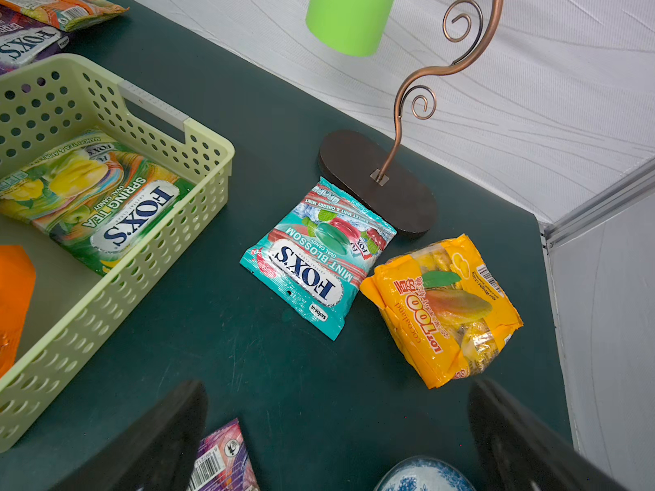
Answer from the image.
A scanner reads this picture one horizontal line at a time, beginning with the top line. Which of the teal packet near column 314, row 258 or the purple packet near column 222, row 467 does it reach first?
the teal packet
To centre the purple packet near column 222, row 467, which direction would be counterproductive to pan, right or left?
right
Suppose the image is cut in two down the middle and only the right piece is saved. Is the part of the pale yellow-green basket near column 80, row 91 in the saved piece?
no
